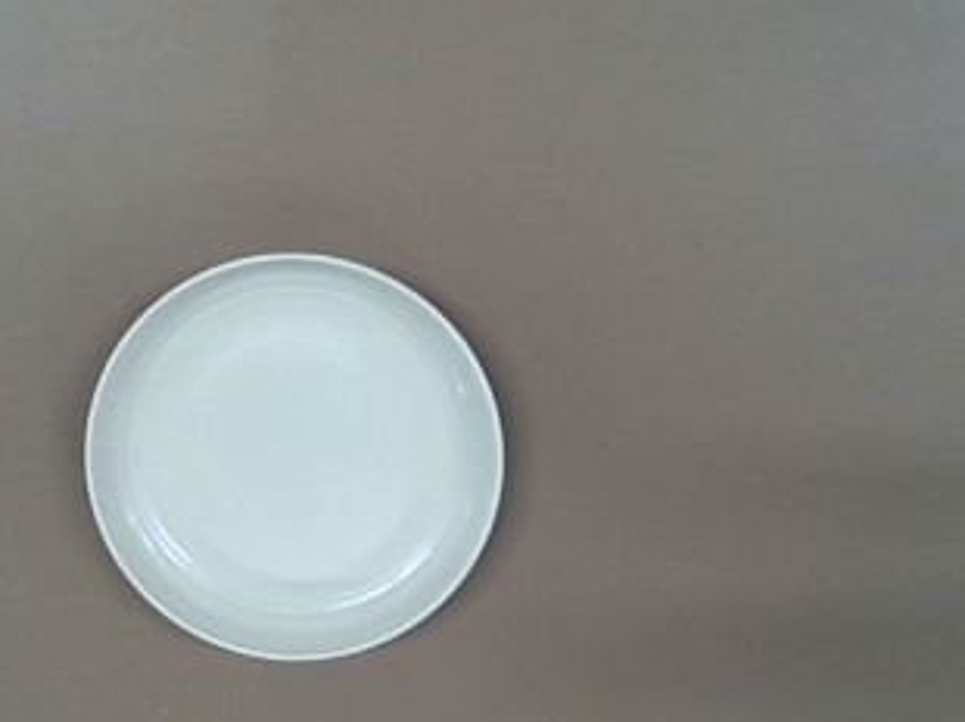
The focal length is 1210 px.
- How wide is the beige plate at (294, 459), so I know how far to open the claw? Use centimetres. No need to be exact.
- 20 cm.
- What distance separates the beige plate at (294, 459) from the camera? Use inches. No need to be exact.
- 23 in.
